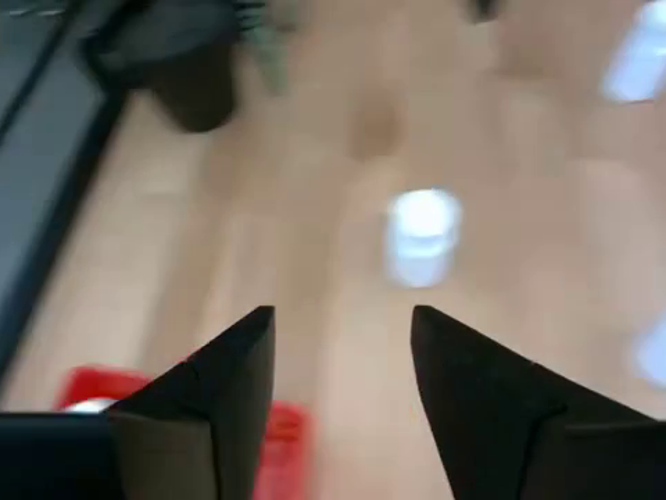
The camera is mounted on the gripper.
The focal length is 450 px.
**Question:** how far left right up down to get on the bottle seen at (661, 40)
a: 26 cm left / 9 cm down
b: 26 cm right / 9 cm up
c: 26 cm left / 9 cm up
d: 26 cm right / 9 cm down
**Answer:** b

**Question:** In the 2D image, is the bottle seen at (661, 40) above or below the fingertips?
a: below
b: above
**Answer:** b

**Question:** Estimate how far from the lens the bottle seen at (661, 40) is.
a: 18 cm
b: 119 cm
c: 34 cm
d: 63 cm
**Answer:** c

